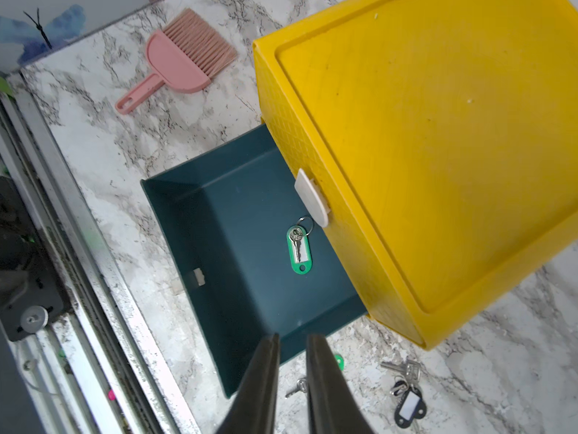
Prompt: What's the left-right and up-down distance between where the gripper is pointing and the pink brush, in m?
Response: Left by 0.160 m, up by 0.125 m

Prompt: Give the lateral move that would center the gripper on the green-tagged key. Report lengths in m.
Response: Right by 0.011 m

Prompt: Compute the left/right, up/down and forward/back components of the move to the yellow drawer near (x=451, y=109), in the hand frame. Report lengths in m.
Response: Right by 0.098 m, up by 0.074 m, forward by 0.096 m

